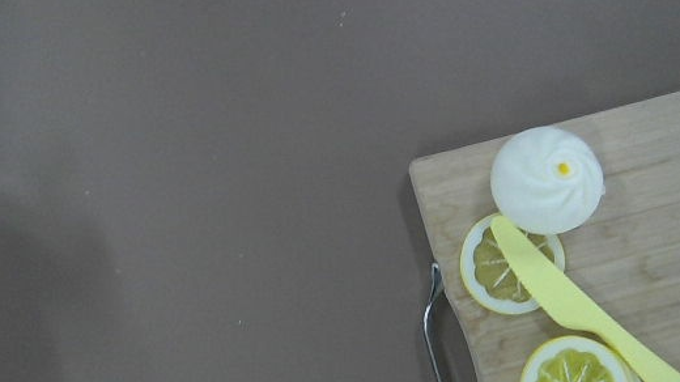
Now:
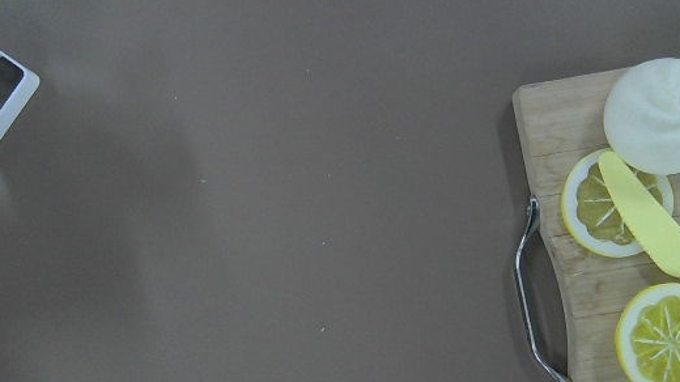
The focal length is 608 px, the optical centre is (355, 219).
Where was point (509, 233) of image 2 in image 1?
[417, 298]
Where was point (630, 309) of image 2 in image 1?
[531, 364]
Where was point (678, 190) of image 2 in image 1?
[567, 246]
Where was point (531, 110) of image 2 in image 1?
[425, 182]
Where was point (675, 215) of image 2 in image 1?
[567, 270]
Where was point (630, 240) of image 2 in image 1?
[527, 297]
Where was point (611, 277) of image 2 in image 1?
[513, 334]
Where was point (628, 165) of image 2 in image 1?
[518, 227]
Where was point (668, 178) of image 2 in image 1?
[558, 236]
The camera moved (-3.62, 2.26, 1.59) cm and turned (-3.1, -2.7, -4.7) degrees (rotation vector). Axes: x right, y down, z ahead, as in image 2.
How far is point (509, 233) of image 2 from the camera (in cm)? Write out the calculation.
In image 1: (417, 298)
Lens distortion: small
Without the rotation = (417, 298) rotated by (3.1, 2.7, 4.7) degrees = (440, 271)
Parallax in x = 440 - 509 = -69 px
Pixels from centre = 440 - 355 = 85 px
Depth = (focal length · move right - pixels from centre · move ahead) / parallax = (608 · (-3.62) - 85 · 1.59) / (-69) = (-2200.96 - 135.15) / (-69) = -2336.11 / (-69) = 33.9 cm
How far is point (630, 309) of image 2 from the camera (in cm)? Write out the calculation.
In image 1: (531, 364)
Lens distortion: small
Without the rotation = (531, 364) rotated by (3.1, 2.7, 4.7) degrees = (549, 347)
Parallax in x = 549 - 630 = -81 px
Pixels from centre = 549 - 355 = 194 px
Depth = (focal length · move right - pixels from centre · move ahead) / parallax = (608 · (-3.62) - 194 · 1.59) / (-81) = (-2200.96 - 308.46) / (-81) = -2509.42 / (-81) = 31.0 cm
